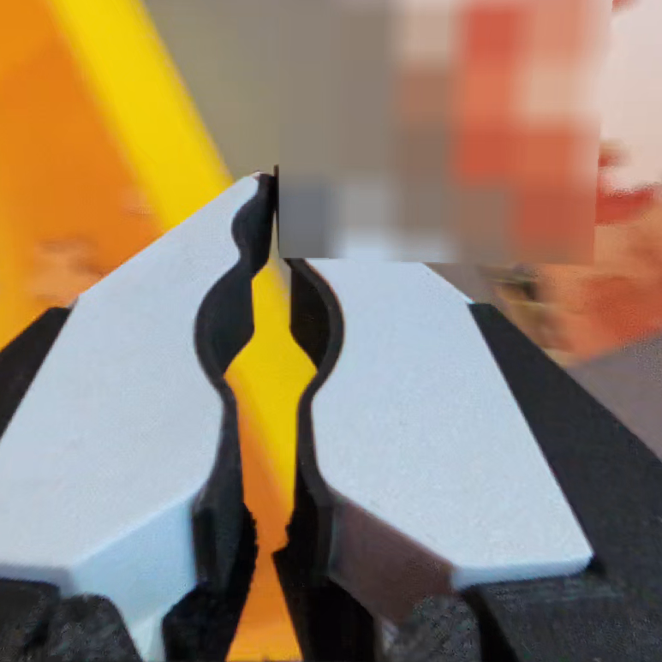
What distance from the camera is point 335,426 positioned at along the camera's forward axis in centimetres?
8.0

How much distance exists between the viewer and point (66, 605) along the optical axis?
0.208 ft

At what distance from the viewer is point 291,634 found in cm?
29.2

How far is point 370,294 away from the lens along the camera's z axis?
9.9 cm

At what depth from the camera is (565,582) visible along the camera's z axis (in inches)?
2.71

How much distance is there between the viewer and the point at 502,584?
2.69 inches

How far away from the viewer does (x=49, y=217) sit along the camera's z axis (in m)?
0.32

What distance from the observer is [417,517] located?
0.07m
